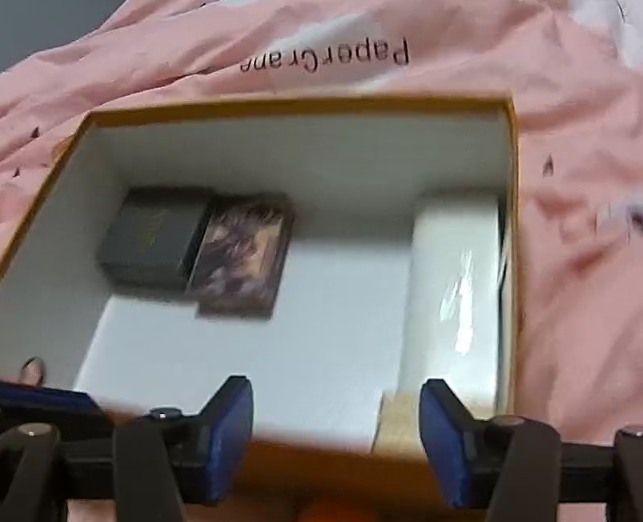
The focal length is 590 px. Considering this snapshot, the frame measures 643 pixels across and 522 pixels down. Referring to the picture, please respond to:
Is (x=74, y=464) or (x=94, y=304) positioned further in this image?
(x=94, y=304)

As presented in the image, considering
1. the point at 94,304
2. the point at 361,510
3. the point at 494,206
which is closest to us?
the point at 361,510

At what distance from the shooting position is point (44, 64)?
2.280 feet

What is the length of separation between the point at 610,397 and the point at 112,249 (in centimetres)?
34.9

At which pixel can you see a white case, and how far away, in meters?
(452,295), 0.356 meters

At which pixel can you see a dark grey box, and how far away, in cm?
(153, 235), 43.2 cm

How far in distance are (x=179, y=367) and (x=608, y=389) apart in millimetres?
272

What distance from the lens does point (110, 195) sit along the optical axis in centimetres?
44.4

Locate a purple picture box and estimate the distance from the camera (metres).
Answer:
(245, 255), 0.416 metres

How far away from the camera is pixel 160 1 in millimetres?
749

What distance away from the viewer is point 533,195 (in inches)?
16.15

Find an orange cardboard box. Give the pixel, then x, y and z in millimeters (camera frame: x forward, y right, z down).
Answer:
(301, 107), at (371, -13, -96)

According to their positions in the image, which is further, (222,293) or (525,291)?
(222,293)

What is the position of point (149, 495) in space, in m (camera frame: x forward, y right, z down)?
(0.074, -0.023, 0.031)

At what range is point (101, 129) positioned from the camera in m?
0.419

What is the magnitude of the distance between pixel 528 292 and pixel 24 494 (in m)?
0.315

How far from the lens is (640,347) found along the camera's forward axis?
0.250m

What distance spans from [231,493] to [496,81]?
1.232ft

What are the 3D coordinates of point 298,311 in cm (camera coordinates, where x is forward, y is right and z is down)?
(40.7, -1.6, 3.4)

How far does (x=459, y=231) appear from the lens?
0.382m

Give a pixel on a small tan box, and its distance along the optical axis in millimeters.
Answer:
[395, 419], 285 millimeters

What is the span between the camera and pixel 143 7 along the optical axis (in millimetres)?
750
